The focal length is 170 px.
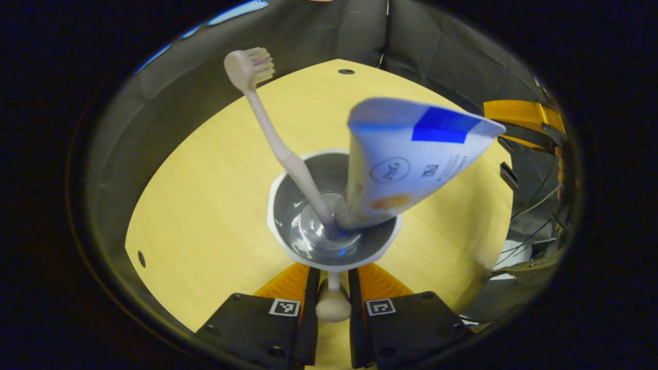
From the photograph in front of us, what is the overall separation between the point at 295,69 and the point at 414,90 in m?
0.405

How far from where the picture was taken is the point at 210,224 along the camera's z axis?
0.700 ft

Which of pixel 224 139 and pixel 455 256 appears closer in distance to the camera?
pixel 455 256

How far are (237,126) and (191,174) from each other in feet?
0.515

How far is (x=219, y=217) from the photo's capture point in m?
0.219

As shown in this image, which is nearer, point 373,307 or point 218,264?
point 373,307

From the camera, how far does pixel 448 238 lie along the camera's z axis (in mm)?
200

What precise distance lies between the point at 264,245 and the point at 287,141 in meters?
0.205

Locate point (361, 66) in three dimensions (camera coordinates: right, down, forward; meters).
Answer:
(0.119, -0.496, 0.429)

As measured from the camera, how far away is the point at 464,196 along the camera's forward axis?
229mm

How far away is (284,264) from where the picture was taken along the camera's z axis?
193 mm

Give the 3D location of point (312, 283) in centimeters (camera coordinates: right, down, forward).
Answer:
(-1.1, 7.3, 9.0)

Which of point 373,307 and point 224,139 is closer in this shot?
point 373,307

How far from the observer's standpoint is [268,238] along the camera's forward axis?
0.209 meters

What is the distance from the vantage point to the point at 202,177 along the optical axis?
248 mm

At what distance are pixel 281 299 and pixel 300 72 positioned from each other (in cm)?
59.9

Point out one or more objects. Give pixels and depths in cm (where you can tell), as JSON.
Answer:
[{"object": "white-blue toothpaste tube", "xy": [406, 160]}, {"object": "grey faceted plastic cup", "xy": [334, 211]}, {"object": "beige toothbrush", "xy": [277, 139]}, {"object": "pale wooden desktop", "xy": [205, 205], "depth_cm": 22.6}]

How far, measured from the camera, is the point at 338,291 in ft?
0.283
